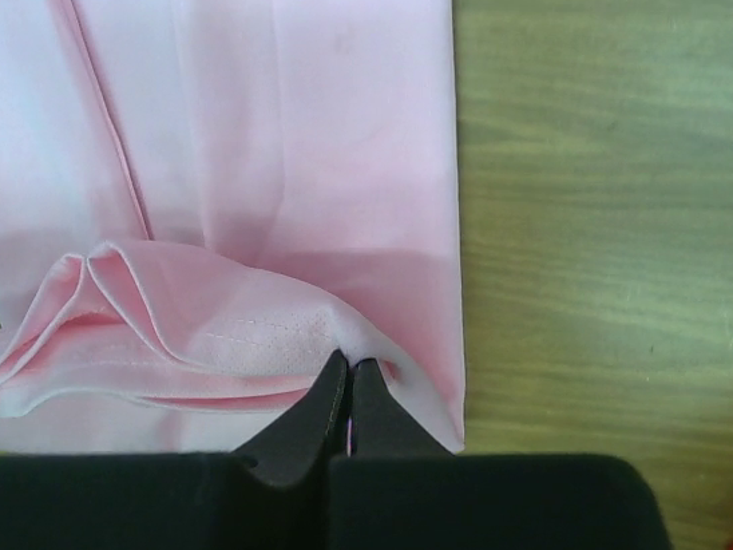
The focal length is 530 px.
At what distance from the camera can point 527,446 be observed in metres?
0.230

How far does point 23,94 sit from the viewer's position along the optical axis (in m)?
0.227

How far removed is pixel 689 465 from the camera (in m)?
0.215

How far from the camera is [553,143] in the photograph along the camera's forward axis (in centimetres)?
18.8

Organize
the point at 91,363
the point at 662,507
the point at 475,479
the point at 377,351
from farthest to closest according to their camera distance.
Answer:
the point at 662,507
the point at 91,363
the point at 377,351
the point at 475,479

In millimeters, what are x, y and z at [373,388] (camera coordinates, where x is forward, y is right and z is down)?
(111, 2, 24)

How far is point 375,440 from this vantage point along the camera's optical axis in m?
0.084

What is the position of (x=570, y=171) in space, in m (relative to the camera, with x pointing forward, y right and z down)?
(0.189, 0.074, -0.037)

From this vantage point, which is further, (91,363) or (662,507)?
(662,507)

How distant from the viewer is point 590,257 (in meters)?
0.197

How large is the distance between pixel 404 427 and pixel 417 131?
0.433 ft

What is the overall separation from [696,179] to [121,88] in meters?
0.223

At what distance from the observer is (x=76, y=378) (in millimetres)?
172

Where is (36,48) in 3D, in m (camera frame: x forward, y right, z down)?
(0.217, -0.135, -0.092)

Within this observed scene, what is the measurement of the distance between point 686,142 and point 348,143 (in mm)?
119

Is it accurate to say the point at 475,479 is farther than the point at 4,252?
No

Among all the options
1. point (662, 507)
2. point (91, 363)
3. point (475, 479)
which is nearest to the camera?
point (475, 479)

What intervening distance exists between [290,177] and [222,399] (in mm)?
90

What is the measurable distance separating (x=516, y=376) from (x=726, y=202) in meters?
0.100

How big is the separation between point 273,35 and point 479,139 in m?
0.085

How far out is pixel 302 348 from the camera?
0.490 ft

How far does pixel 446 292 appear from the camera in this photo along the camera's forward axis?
0.699ft

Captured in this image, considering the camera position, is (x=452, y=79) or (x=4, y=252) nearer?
(x=452, y=79)
